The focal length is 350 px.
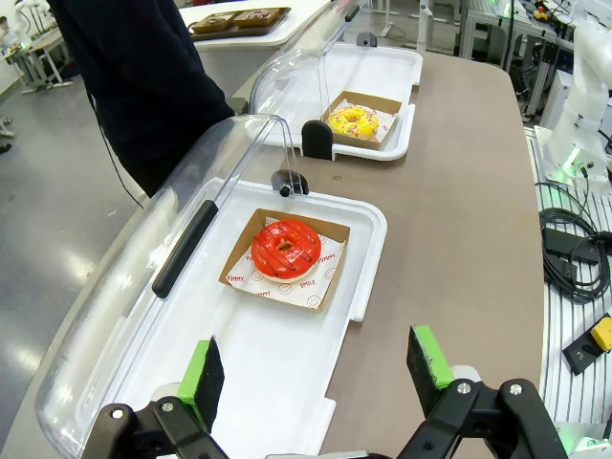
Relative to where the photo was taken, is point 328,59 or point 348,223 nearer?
point 348,223

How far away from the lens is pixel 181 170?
37.5 cm

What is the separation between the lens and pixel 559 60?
1600mm

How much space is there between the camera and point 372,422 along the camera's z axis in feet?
1.135

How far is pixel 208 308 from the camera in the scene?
0.444 m

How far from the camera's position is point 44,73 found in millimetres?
3176

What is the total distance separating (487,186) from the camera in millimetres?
537

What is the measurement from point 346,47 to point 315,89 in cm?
41.0

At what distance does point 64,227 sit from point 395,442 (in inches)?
89.14

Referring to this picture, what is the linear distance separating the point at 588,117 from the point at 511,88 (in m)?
0.225

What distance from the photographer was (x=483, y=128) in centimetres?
63.2

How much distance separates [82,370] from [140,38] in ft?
1.375

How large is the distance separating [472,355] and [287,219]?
0.313m

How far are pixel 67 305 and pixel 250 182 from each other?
1570 millimetres

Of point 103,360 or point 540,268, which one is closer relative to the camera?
point 103,360

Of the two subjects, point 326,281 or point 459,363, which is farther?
point 326,281

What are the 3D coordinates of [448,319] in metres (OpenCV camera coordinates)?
(0.185, 0.110, 0.411)

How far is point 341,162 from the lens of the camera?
599 millimetres

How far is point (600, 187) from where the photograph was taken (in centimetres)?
67.1

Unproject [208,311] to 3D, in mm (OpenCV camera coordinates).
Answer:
(-129, 102, 441)

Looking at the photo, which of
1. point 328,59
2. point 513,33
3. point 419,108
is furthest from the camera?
point 513,33

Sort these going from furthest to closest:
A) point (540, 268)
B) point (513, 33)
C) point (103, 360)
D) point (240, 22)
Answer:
point (513, 33), point (240, 22), point (540, 268), point (103, 360)

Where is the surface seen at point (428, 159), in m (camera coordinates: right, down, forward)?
(0.222, -0.136, 0.587)
